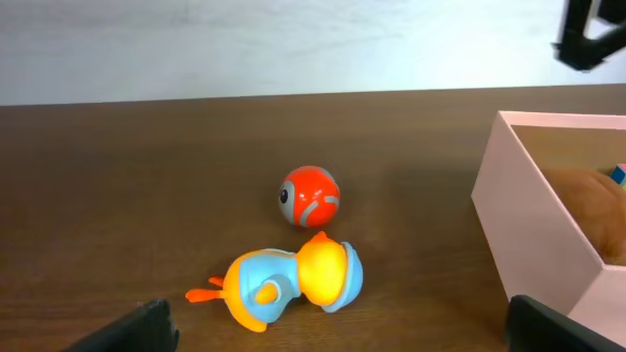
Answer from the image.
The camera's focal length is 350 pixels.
Aligning the TCP with the red ball located at (310, 192) requires a shift to the left.
The depth of the red ball located at (310, 192) is 31.1 cm.
